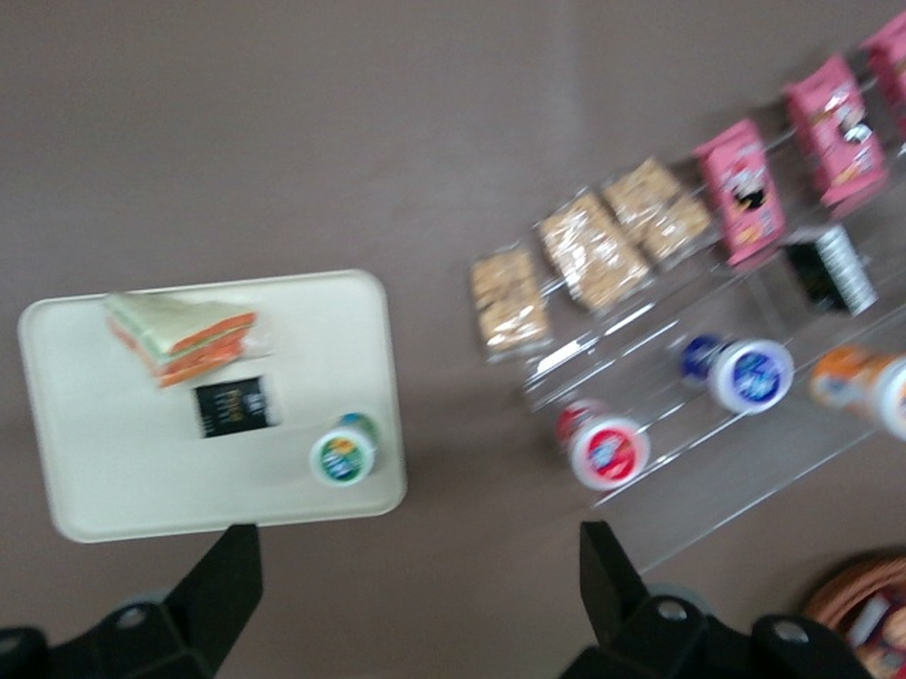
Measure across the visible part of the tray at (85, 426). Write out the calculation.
Physical size ~ 39.3 cm
Edge pixels: (34, 424), (396, 389)
Size in the image = sqrt((396 - 34)**2 + (424 - 389)**2) = 364 px
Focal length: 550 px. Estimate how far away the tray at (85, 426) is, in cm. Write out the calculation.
Depth = focal length * physical size / size in the image = 550 * 39.3 / 364 = 59.4 cm
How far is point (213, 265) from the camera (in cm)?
57.0
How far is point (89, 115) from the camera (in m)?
0.55
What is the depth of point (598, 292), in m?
0.54
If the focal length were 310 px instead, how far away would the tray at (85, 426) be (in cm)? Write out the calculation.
Depth = focal length * physical size / size in the image = 310 * 39.3 / 364 = 33.5 cm
